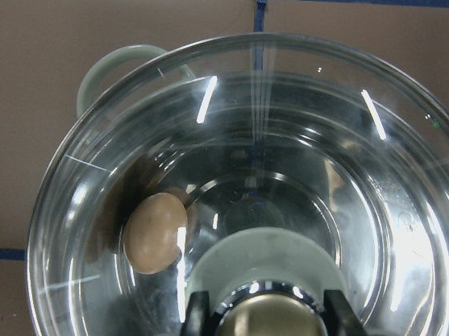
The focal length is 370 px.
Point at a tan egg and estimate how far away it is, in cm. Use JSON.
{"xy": [151, 232], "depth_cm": 24.8}
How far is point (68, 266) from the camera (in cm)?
20.0
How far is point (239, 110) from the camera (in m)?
0.21
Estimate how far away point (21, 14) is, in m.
0.32
